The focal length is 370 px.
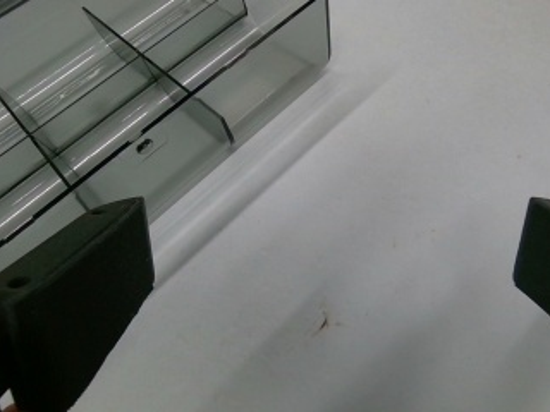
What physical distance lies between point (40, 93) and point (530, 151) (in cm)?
24.9

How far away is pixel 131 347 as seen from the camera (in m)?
0.142

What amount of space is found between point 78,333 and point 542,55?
20.8cm

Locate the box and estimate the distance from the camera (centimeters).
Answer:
(112, 95), 20.4 centimeters

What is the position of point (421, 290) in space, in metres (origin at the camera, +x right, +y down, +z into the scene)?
(0.053, 0.031, 0.130)

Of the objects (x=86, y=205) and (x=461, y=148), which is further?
(x=461, y=148)

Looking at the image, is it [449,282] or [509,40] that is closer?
[449,282]

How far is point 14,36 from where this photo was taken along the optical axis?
204 millimetres

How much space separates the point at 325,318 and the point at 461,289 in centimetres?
5.0

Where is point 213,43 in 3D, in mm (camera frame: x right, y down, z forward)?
(-32, -86, 202)

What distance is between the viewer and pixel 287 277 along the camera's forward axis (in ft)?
0.466

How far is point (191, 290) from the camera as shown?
147mm

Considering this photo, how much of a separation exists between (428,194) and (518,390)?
0.241ft

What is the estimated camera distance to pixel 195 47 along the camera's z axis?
198 mm

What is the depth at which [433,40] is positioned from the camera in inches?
7.09

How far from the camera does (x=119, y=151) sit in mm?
124

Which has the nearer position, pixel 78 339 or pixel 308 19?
pixel 78 339

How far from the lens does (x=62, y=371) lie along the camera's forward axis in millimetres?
64
